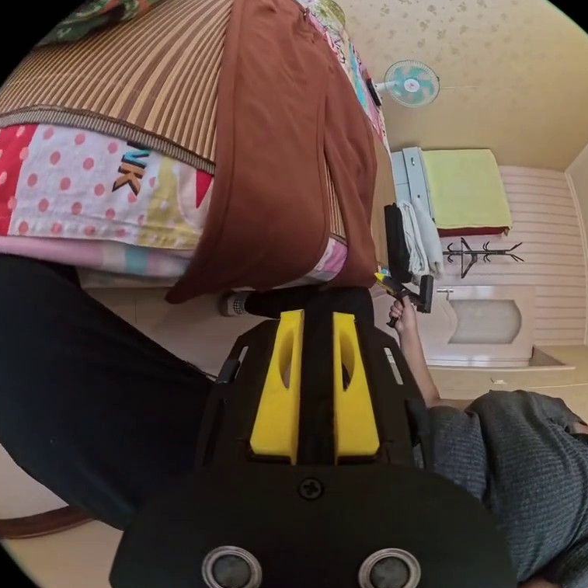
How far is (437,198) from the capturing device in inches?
81.70

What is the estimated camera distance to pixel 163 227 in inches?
8.97

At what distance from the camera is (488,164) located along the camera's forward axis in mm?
1679

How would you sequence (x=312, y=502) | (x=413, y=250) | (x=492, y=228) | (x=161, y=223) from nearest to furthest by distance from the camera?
1. (x=312, y=502)
2. (x=161, y=223)
3. (x=413, y=250)
4. (x=492, y=228)

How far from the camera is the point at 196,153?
220mm

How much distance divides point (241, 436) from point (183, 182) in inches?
10.20

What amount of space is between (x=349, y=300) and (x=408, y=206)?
0.74 meters

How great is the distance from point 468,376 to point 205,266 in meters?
2.02

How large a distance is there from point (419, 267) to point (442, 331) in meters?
2.04

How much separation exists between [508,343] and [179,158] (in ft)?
10.95

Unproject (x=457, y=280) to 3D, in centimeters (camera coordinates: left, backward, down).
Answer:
(-200.0, -222.3, -21.9)

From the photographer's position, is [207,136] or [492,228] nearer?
[207,136]

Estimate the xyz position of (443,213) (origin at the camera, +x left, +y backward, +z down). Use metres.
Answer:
(-1.665, -2.067, -0.973)

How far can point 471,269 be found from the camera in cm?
211.5

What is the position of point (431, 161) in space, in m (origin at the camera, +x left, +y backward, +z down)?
(-1.579, -2.062, -1.655)

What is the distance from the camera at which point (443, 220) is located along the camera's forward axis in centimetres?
207.5

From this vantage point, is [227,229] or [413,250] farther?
[413,250]

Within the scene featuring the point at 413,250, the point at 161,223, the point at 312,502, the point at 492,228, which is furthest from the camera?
the point at 492,228

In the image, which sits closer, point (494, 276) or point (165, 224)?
point (165, 224)

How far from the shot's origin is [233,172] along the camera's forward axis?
0.850ft

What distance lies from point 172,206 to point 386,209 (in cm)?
113.6

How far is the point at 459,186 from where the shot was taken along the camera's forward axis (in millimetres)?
1922

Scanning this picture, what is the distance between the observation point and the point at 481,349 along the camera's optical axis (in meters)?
2.10
